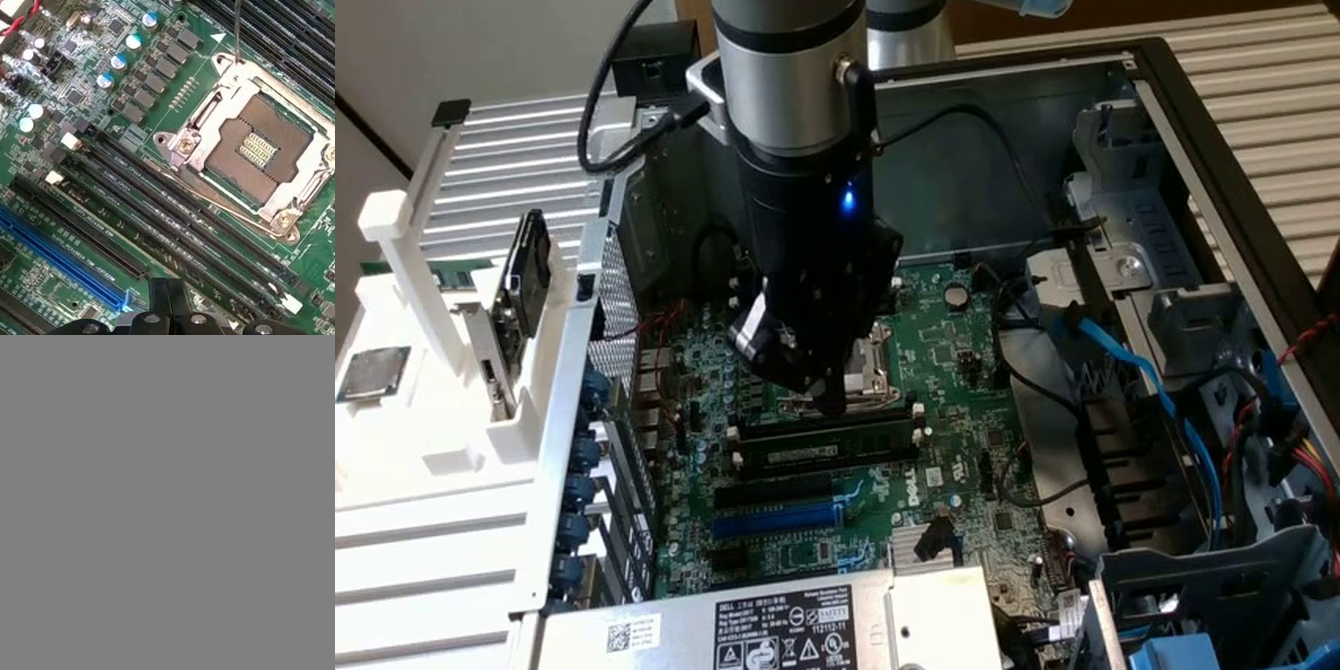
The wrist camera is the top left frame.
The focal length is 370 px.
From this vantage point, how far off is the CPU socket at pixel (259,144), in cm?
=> Somewhere near 22.1 cm.
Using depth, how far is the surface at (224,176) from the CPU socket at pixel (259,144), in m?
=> Somewhere around 0.028 m.
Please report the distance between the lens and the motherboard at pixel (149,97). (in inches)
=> 8.2 in, roughly.
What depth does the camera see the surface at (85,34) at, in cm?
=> Approximately 20.8 cm.
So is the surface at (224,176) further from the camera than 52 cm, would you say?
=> Nope.
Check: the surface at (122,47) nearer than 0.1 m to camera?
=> Nope.
